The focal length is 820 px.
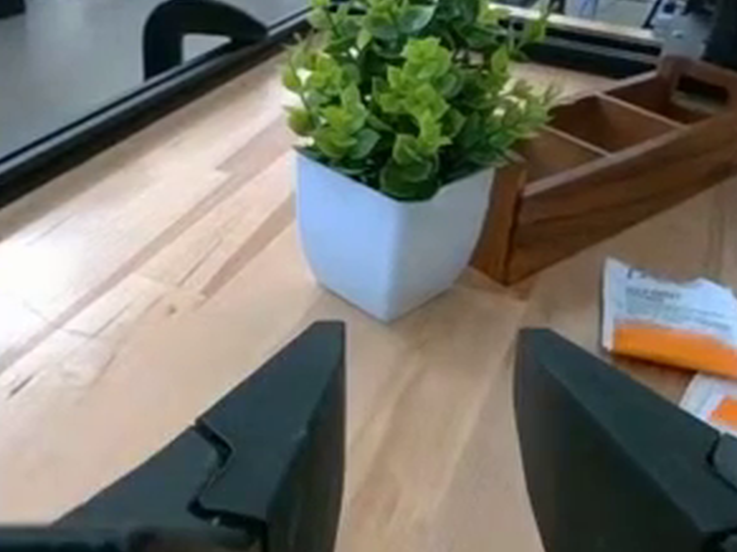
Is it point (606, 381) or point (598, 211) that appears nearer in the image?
point (606, 381)

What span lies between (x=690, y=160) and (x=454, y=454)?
0.278 metres

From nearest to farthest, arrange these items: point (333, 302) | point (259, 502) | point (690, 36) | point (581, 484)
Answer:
point (259, 502) → point (581, 484) → point (333, 302) → point (690, 36)

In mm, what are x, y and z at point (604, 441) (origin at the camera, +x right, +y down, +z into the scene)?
(22, 15, 78)

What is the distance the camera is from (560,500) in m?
0.089

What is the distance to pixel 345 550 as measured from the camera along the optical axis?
0.883 ft

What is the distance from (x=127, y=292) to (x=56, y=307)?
1.25 inches

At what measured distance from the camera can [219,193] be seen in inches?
18.63

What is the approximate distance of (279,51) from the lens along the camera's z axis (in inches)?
27.14

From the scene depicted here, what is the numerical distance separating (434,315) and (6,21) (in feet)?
10.799

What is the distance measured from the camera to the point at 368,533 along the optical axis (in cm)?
27.6

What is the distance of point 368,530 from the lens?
276 mm

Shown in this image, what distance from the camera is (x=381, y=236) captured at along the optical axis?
352 millimetres

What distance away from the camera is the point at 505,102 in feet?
1.135

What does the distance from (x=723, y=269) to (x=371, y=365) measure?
209 mm

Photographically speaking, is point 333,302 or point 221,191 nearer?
point 333,302

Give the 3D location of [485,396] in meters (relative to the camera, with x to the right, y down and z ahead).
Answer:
(0.047, 0.048, 0.337)

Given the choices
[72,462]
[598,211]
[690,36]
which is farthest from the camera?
[690,36]

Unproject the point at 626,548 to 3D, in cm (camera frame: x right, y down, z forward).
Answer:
(2.3, 2.4, 7.5)

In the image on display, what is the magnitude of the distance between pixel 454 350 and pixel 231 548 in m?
0.317

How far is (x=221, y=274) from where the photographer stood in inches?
15.83

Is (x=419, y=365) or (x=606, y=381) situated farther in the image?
(x=419, y=365)

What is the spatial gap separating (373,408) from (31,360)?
0.142 m
